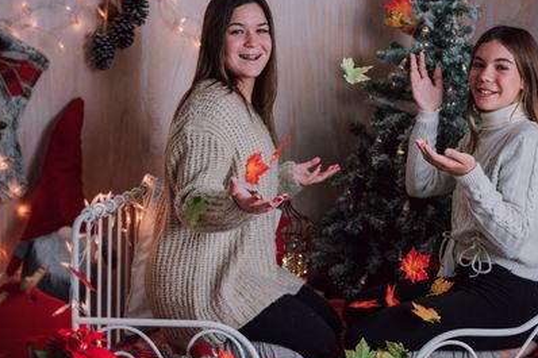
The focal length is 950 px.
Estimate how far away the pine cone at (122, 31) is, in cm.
352.0
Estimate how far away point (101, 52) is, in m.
3.510
